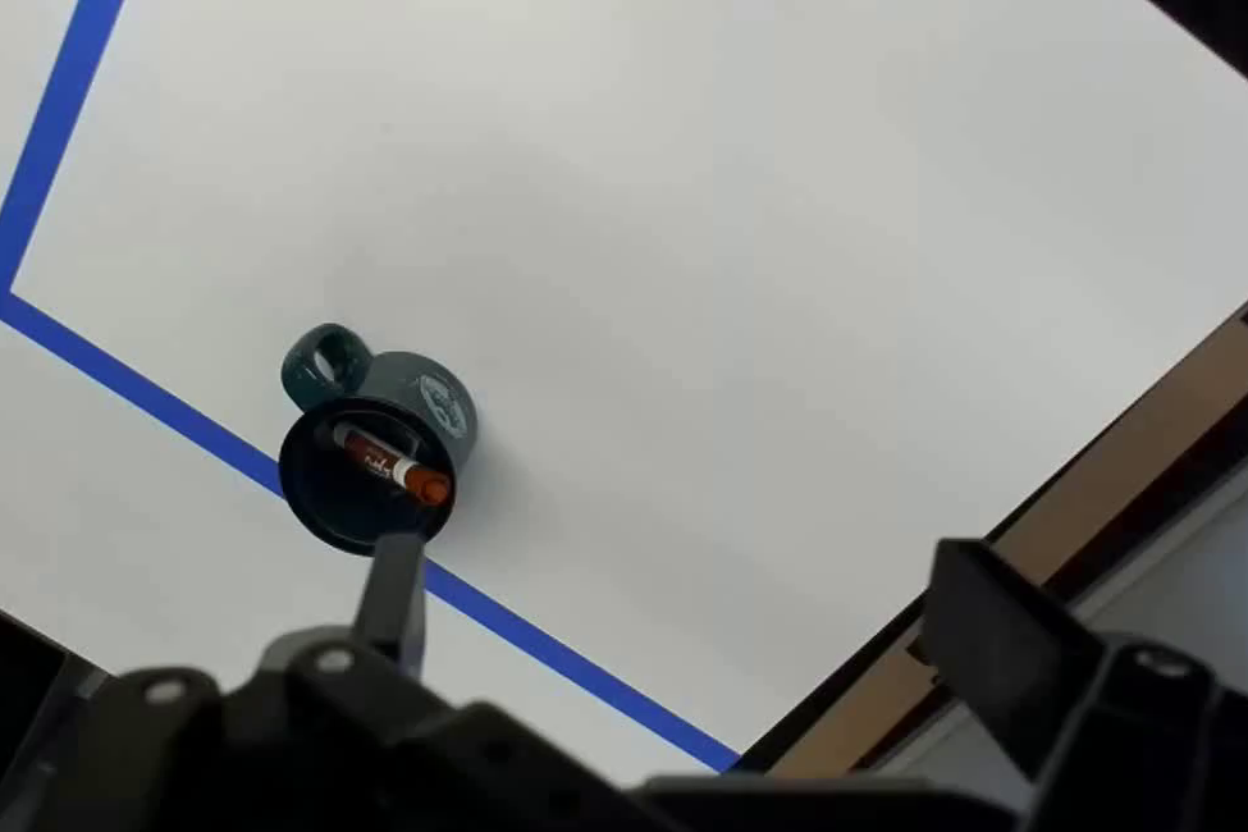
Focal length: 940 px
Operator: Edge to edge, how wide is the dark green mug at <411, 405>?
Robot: 10 cm.
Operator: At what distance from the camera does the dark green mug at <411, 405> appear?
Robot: 53 cm.
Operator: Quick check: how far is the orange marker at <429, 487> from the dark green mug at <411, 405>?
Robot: 5 cm.
